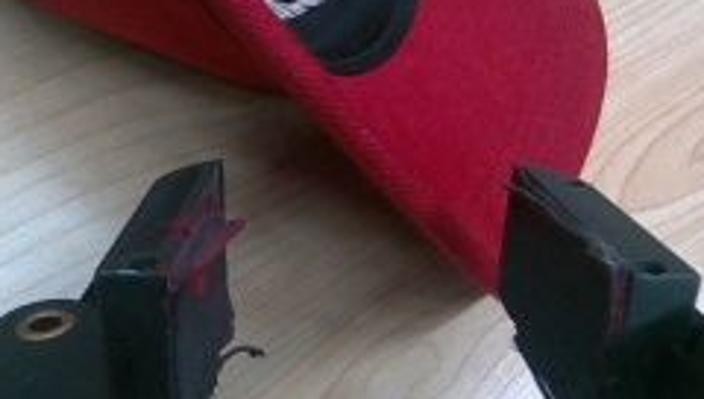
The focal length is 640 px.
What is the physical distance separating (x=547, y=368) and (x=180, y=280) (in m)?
0.054

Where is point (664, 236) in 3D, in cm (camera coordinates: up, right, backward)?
(-1.2, 9.9, -21.0)

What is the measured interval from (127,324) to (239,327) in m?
0.098

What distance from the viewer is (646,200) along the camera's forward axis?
8.45 inches

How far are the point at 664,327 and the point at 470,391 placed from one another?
0.347 feet

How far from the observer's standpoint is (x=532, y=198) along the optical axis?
0.097 metres

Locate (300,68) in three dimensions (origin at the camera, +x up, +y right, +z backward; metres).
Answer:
(0.023, -0.009, -0.109)

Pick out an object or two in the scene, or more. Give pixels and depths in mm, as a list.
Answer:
- red cap [450,30]: 204 mm

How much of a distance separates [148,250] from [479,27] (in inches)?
6.27

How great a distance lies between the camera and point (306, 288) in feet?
0.589

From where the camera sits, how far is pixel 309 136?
7.90 inches

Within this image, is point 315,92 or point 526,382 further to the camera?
point 526,382

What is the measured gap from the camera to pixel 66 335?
0.220ft

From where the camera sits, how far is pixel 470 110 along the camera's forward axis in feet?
0.637

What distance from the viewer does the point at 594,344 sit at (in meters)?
0.082

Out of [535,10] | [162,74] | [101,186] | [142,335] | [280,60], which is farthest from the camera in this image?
[535,10]

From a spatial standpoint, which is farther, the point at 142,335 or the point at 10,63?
the point at 10,63

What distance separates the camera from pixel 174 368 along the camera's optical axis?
0.076 m
